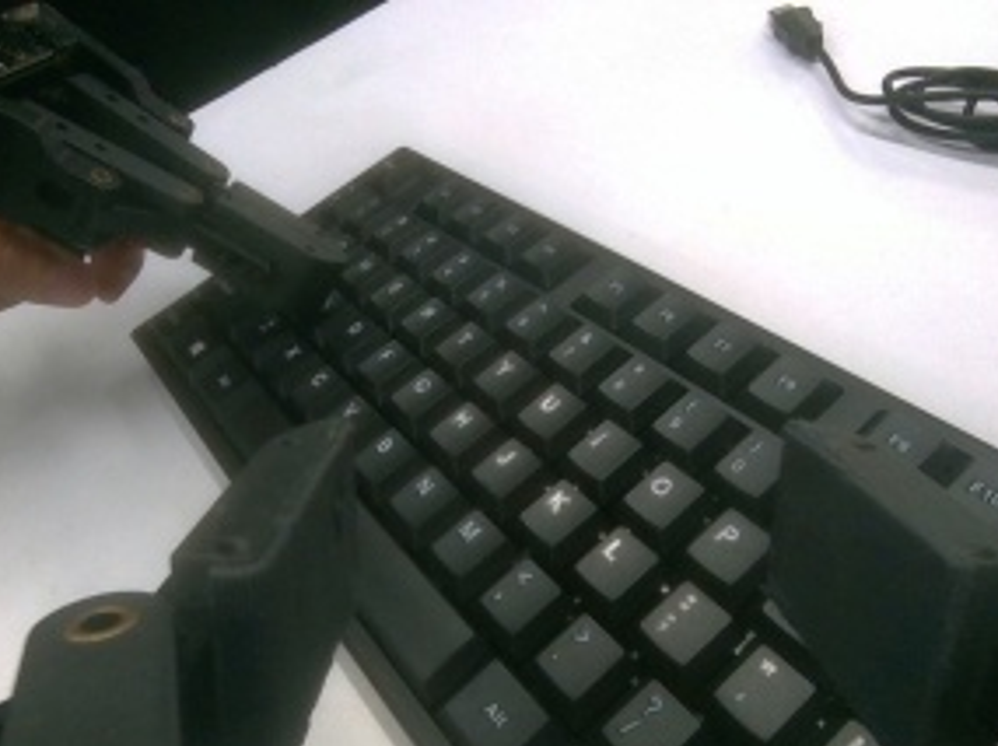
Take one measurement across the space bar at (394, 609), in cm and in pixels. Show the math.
True size ≈ 1.6 cm
Edge pixels: (370, 628), (429, 584)
Size in pixels = √((429 - 370)² + (628 - 584)²) = 74 px
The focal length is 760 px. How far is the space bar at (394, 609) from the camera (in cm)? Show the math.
Distance = focal length · true size / size in pixels = 760 · 1.6 / 74 = 16.4 cm
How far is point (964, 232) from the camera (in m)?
0.226
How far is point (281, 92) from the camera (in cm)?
41.6
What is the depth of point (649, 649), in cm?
14.9
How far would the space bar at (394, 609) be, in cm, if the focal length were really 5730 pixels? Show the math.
Distance = focal length · true size / size in pixels = 5730 · 1.6 / 74 = 123.9 cm
